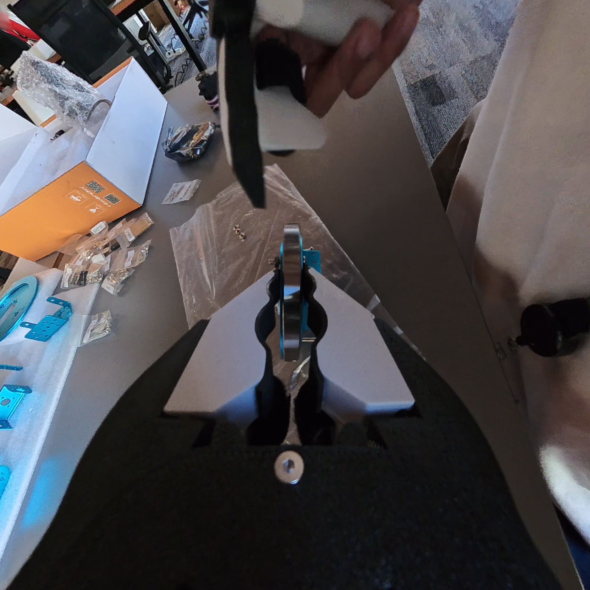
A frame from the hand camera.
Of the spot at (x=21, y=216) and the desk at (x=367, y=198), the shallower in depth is the desk at (x=367, y=198).
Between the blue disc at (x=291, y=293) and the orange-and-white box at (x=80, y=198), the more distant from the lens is the orange-and-white box.
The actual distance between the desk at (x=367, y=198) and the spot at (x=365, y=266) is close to 77 millimeters.
